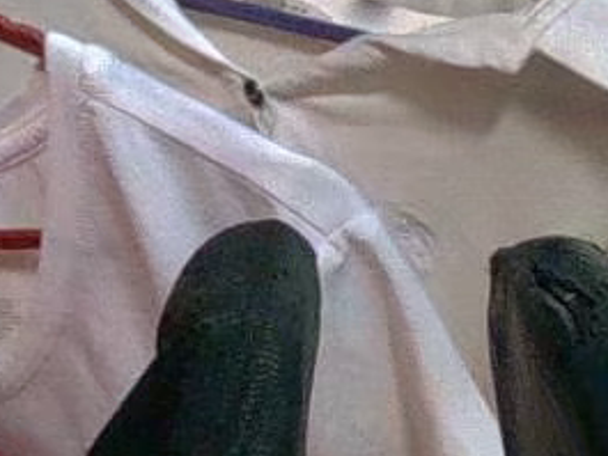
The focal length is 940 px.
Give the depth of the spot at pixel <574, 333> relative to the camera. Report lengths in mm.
77mm
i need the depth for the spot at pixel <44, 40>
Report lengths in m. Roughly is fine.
0.24m
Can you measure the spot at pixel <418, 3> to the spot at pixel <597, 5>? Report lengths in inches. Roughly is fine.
10in
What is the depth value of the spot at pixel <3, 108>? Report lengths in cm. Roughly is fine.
26cm
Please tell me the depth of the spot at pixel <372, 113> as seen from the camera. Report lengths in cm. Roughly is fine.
32cm
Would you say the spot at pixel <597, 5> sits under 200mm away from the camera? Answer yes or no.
No
